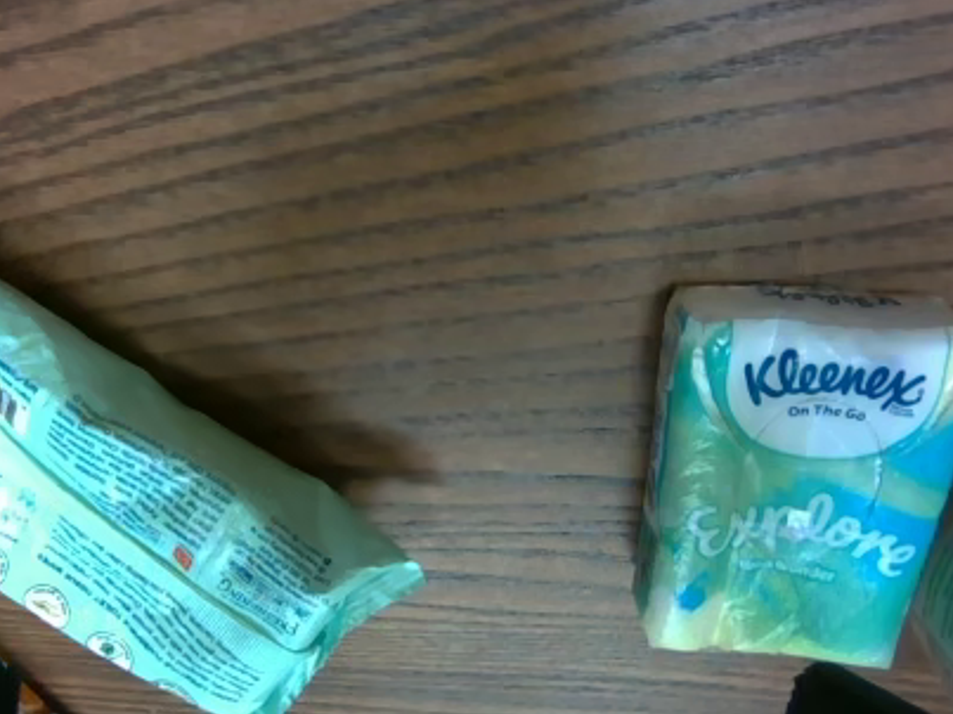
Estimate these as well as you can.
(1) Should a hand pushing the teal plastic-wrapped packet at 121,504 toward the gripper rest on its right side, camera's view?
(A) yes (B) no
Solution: (B) no
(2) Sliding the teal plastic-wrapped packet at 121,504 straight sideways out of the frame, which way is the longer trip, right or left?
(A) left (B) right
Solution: (B) right
